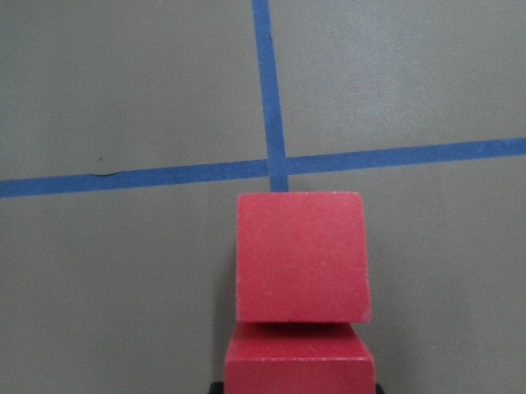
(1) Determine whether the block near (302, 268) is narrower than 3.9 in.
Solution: yes
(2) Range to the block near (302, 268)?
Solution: approx. 0.144 m
